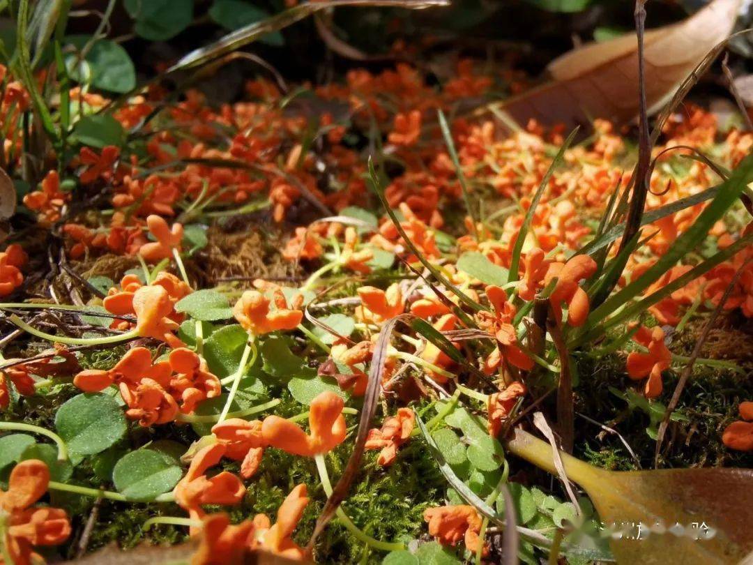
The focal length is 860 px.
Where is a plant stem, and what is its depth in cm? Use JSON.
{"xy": [73, 340], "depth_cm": 12.2}
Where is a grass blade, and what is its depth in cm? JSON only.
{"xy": [533, 207], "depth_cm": 13.0}
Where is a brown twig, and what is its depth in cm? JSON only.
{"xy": [563, 388], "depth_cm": 12.1}
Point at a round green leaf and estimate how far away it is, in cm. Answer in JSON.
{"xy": [90, 423], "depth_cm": 11.7}
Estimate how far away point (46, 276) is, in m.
0.15
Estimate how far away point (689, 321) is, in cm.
14.9
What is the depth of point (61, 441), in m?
0.11
